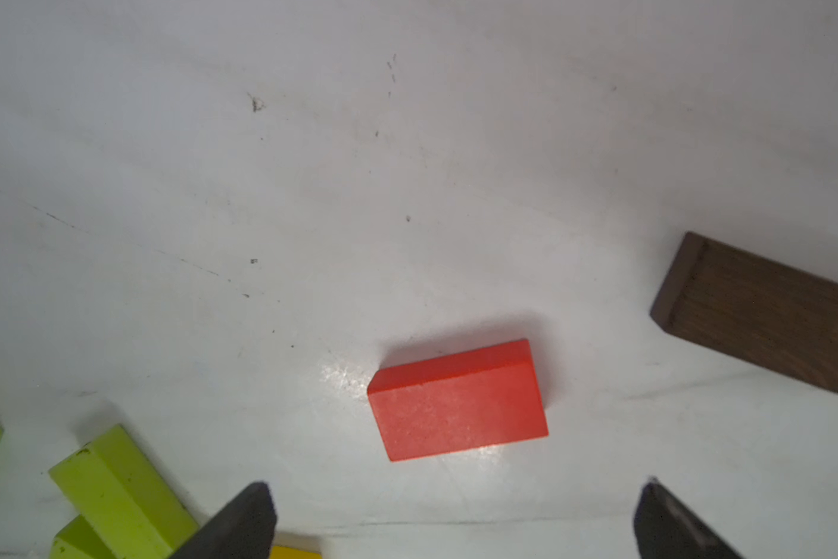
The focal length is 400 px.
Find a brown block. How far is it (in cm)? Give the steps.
Location: (776, 313)
Edge pixels: (757, 365), (792, 267)
Size in pixels = √((792 - 757)² + (365 - 267)²) = 104 px
Real size ≈ 2.9 cm
Depth = focal length × real size / size in pixels = 400 × 2.9 / 104 = 11.2 cm
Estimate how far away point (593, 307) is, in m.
0.141
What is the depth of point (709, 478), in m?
0.151
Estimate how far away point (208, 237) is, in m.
0.153
